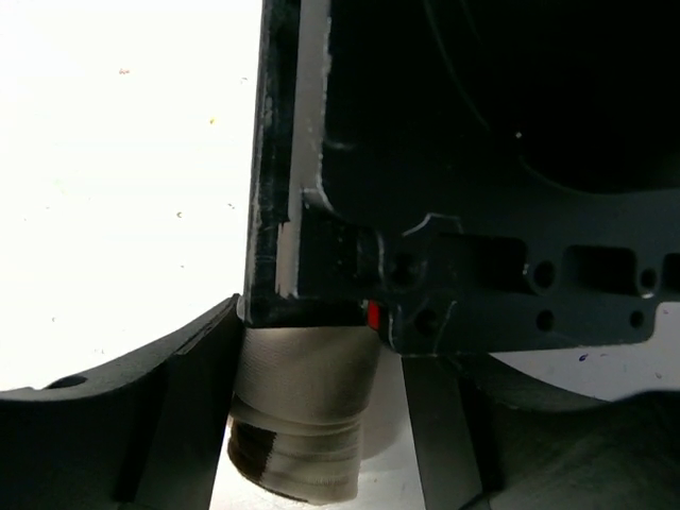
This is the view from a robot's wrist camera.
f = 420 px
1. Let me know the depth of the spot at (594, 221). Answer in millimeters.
60
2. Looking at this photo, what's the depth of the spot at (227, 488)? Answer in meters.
0.174
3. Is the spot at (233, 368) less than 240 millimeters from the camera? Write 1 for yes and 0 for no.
1
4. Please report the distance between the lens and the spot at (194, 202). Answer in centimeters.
18.1
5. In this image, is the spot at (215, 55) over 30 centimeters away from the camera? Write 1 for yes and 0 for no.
0
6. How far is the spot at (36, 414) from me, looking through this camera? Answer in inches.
1.9
